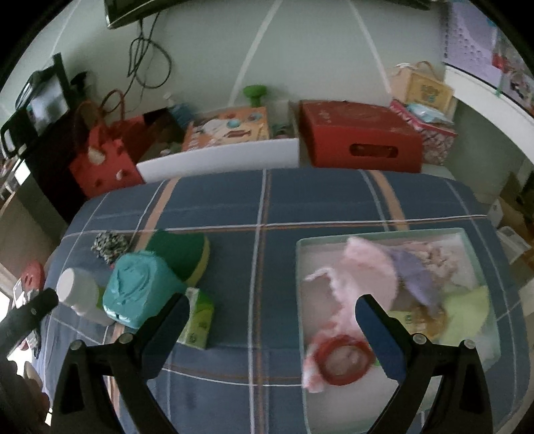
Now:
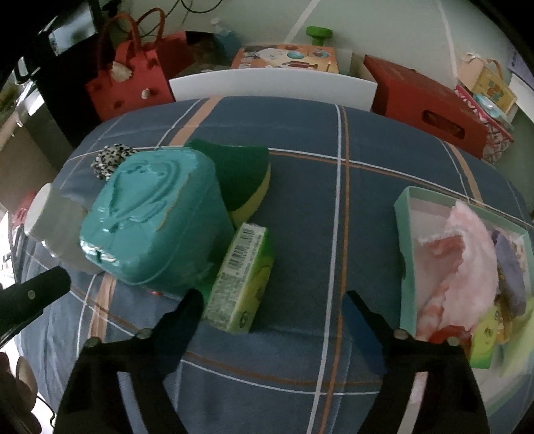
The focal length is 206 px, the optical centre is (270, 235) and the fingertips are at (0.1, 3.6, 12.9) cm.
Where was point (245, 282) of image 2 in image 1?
[190, 318]
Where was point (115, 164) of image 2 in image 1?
[109, 248]
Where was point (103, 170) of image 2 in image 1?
[101, 252]
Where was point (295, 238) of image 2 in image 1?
[227, 289]
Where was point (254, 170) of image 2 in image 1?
[195, 254]
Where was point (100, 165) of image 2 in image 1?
[98, 248]
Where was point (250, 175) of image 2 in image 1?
[194, 255]
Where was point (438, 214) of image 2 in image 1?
[336, 250]
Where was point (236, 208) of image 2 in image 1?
[187, 278]
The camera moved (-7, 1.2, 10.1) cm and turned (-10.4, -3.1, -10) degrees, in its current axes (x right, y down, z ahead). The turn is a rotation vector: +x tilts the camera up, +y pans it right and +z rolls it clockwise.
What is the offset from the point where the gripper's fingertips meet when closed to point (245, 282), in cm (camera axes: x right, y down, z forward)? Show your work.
Match in image 1: (190, 318)
Lens distortion: too large to triangulate
Estimated depth ~ 10.9 cm
Right of the camera = (x - centre x) * depth / focal length = (245 - 270) * 10.9 / 206 = -1.3 cm
Down from the camera = (y - centre y) * depth / focal length = (282 - 235) * 10.9 / 206 = 2.5 cm
Offset = (right, down, depth) - fingertips = (-1.3, 2.5, 10.9) - (0.1, 3.6, 12.9) = (-1.4, -1.1, -2.0) cm
Would closing now pinch that exact spot? maybe
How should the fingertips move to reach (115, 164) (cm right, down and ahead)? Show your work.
Match in image 1: (109, 248)
Lens distortion: too large to triangulate
Estimated depth ~ 18.9 cm
Right of the camera ~ -19.1 cm
Down from the camera ~ -8.8 cm
Offset = (right, down, depth) - fingertips = (-19.1, -8.8, 18.9) - (0.1, 3.6, 12.9) = (-19.2, -12.4, 6.0) cm
Would closing now pinch that exact spot? no
